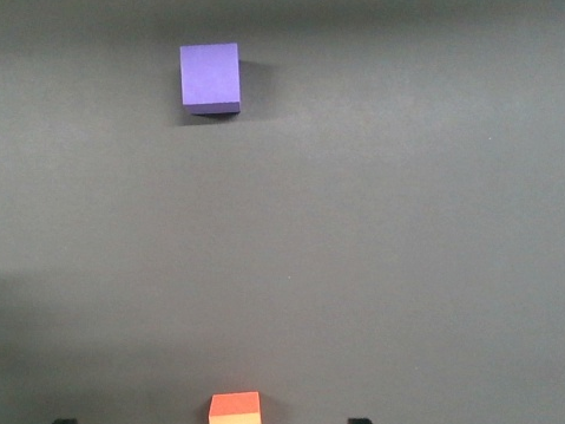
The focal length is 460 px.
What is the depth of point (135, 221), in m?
0.563
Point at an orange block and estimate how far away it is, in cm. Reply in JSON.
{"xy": [235, 419], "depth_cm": 54.7}
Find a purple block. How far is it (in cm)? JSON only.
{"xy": [211, 91], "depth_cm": 48.4}
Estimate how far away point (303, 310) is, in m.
0.571
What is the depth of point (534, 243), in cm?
54.7
